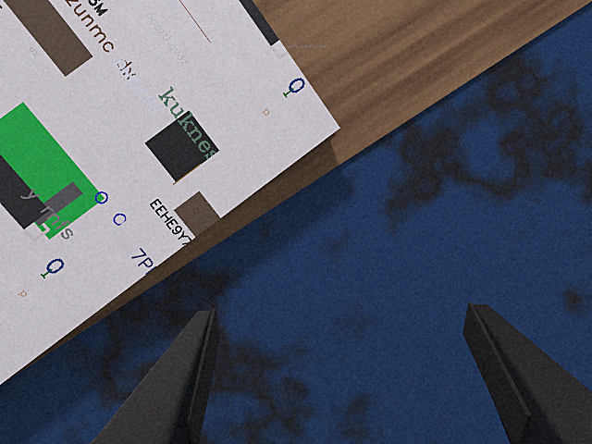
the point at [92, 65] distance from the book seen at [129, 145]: 2.6 cm
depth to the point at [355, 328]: 17.5 cm
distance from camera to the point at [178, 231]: 15.0 cm
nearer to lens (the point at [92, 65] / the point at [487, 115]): The point at [92, 65]
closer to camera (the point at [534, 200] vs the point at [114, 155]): The point at [114, 155]
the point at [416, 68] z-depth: 16.4 cm
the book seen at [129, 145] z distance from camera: 14.4 cm
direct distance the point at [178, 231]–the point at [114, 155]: 3.0 cm
